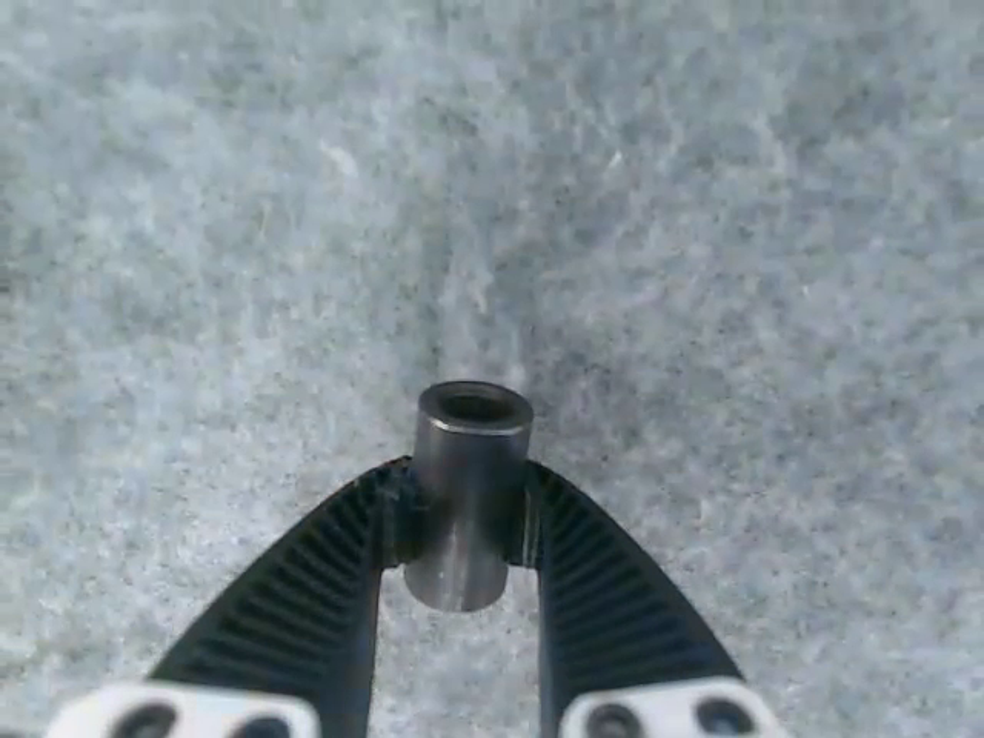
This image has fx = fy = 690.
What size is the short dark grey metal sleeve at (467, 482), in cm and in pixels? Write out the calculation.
Physical size ≈ 4.0 cm
Opposite edges: (454, 610), (478, 382)
Apparent size = √((478 - 454)² + (610 - 382)²) = 229 px
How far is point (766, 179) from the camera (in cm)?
12.2
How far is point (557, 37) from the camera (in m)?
0.117
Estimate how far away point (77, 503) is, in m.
0.148
